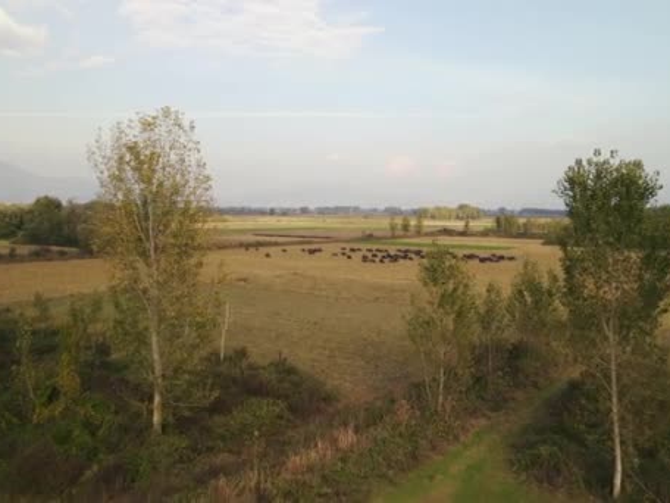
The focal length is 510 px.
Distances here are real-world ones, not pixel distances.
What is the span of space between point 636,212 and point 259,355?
18.0 meters

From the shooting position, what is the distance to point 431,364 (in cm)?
2234

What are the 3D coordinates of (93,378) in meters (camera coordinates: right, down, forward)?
(-8.70, 4.59, 19.06)

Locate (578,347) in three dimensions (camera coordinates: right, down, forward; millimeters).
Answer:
(6101, 2417, 12613)

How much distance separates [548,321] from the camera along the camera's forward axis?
2152 cm

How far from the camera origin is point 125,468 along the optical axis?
41.7 ft

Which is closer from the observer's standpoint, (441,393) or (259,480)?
(259,480)

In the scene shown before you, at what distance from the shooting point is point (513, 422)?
16776 millimetres

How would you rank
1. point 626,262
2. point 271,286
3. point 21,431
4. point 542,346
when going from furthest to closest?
1. point 271,286
2. point 542,346
3. point 21,431
4. point 626,262

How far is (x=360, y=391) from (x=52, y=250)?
231 feet

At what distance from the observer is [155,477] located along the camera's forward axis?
41.0 ft

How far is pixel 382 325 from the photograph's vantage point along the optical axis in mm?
33039

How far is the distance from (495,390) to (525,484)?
6.62 metres

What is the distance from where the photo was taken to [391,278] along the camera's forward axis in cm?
5753

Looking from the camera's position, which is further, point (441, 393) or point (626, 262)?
point (441, 393)

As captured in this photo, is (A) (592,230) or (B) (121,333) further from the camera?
(B) (121,333)

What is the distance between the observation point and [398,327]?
1290 inches

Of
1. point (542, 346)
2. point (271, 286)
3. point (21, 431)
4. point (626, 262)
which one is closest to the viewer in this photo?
point (626, 262)

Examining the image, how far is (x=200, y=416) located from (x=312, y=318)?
18931 mm

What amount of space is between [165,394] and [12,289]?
38280 millimetres

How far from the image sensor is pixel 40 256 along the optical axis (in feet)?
234

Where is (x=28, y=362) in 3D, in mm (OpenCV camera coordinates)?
(-9288, 3376, 16153)

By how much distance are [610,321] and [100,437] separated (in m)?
13.4
